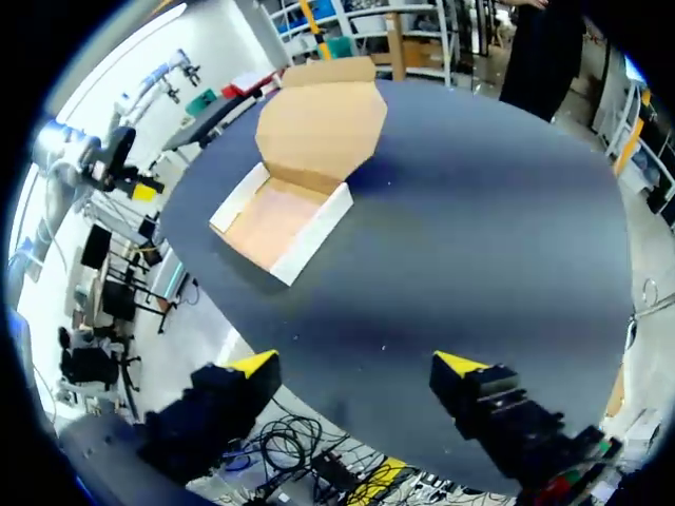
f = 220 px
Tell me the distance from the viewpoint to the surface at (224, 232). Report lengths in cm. 34.7 cm.
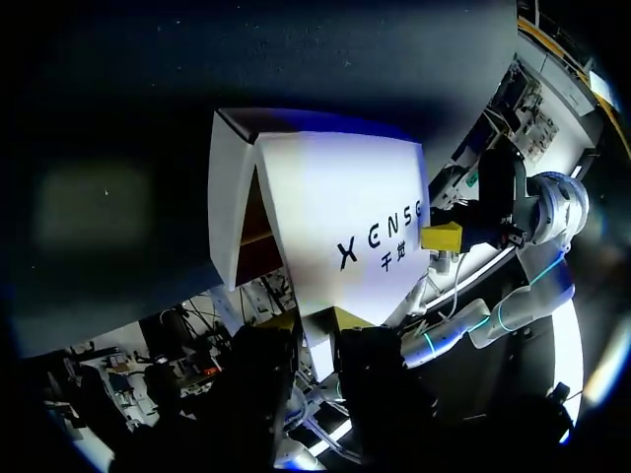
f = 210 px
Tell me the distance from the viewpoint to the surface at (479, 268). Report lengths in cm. 380.6 cm.
